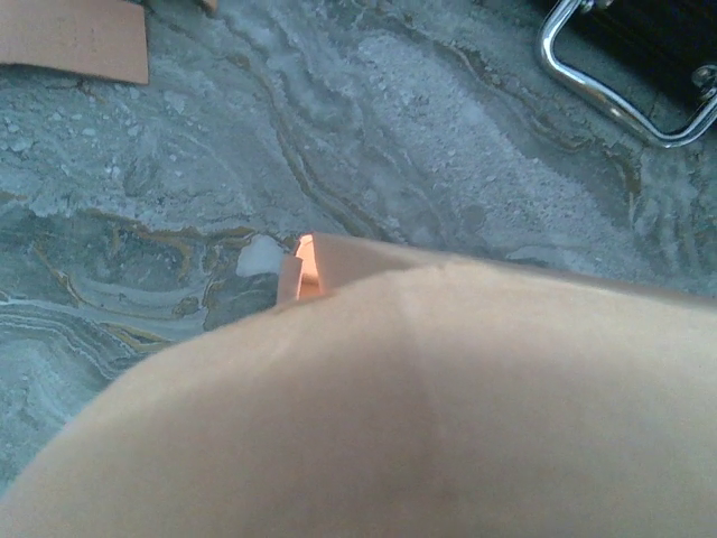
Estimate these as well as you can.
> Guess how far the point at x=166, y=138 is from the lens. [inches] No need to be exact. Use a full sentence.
The depth of the point at x=166, y=138 is 7 in.
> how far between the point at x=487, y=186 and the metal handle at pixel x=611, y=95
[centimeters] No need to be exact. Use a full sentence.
The real-world distance between the point at x=487, y=186 and the metal handle at pixel x=611, y=95 is approximately 9 cm.
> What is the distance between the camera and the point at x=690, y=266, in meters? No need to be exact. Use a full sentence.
Along the camera's viewing axis, the point at x=690, y=266 is 0.23 m out.
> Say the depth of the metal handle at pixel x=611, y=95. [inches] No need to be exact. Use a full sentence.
Along the camera's viewing axis, the metal handle at pixel x=611, y=95 is 9 in out.
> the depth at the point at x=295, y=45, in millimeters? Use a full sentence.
From where the picture was taken, the point at x=295, y=45 is about 202 mm away.
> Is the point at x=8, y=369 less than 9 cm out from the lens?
No
